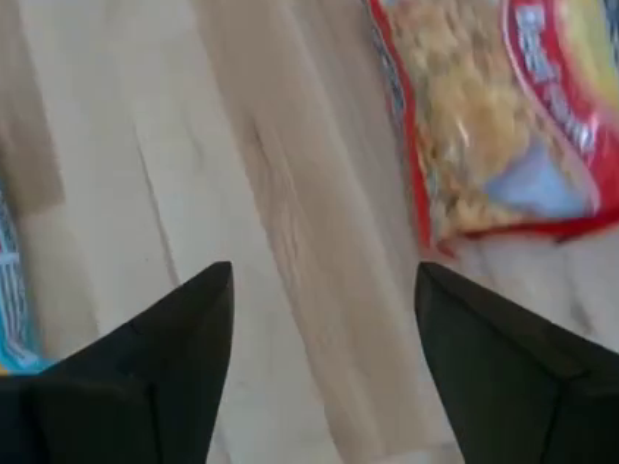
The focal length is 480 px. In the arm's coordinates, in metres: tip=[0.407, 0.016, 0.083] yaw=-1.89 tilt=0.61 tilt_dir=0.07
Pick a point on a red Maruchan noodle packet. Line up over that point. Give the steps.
Red Maruchan noodle packet: at (562, 38)
Going straight down, the gripper lands at: (359, 288)
Offset right in the picture ≈ 0.073 m
Offset up in the picture ≈ 0.080 m
Picture right, in the arm's axes = (cos(yaw), sin(yaw)) = (cos(-1.89), sin(-1.89)) = (-0.314, -0.949)
Picture up, in the arm's axes = (-sin(yaw), cos(yaw)) = (0.949, -0.314)
Move = offset right · picture right + offset up · picture up = 0.073 · (-0.314, -0.949) + 0.080 · (0.949, -0.314) = (0.053, -0.094) m
New position = tip + move = (0.407, 0.016) + (0.053, -0.094) = (0.460, -0.078) m
Distance to move = √(0.053² + (-0.094)²) = 0.108 m
Already lined up (within 0.02 m)? 0.108 ≥ 0.02, so no
